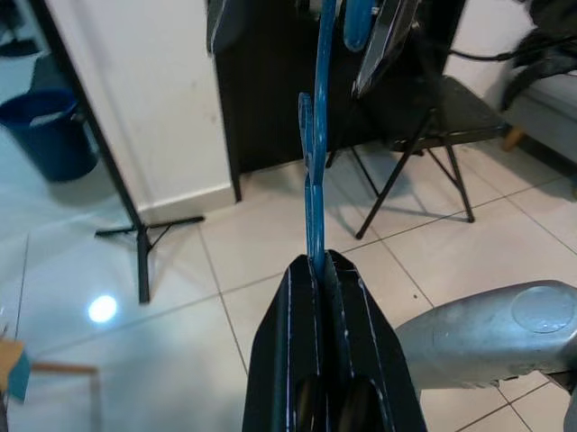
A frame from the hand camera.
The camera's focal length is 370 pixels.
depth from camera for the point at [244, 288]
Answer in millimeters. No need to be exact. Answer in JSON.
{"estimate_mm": 1094}
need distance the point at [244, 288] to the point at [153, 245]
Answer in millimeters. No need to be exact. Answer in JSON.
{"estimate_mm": 342}
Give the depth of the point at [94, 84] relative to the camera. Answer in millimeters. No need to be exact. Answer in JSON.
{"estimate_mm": 888}
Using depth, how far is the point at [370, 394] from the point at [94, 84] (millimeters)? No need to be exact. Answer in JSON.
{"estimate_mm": 1017}
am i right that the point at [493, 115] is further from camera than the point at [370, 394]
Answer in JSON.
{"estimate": true}
